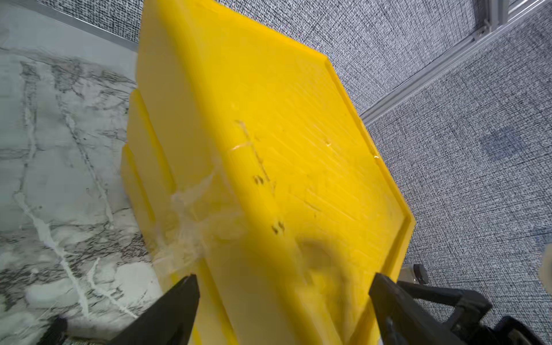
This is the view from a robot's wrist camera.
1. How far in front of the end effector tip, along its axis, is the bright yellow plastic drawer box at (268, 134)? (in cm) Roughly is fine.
around 4 centimetres
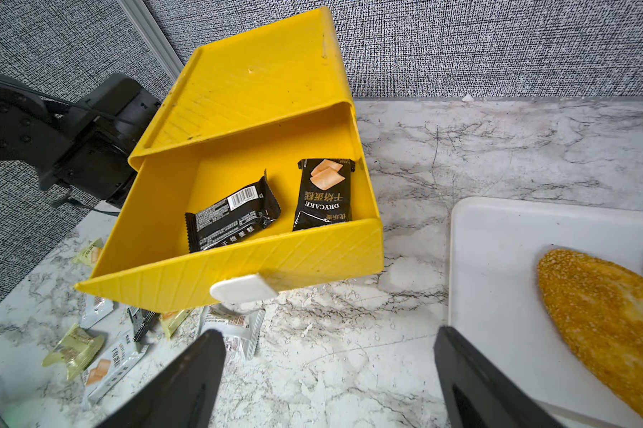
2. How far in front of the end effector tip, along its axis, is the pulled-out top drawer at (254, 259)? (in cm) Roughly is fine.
around 5 centimetres
